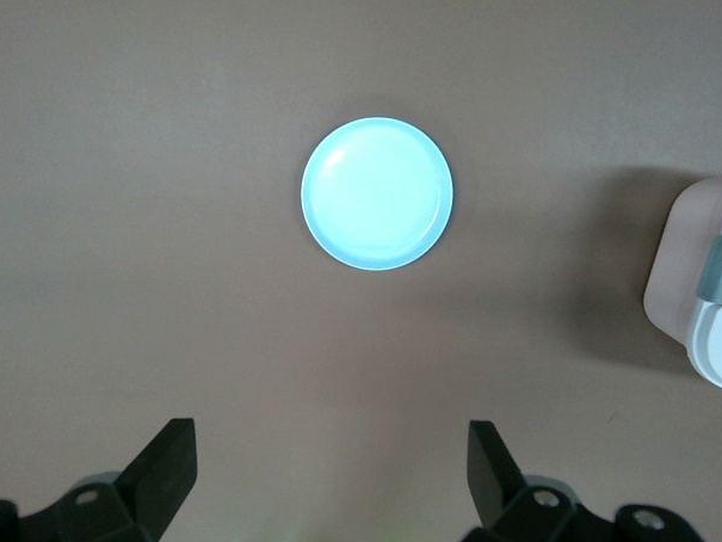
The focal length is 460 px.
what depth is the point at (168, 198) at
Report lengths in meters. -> 0.596
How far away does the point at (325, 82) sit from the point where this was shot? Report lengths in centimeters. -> 56.1
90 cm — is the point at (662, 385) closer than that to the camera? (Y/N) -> Y
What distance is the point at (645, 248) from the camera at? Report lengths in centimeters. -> 58.8
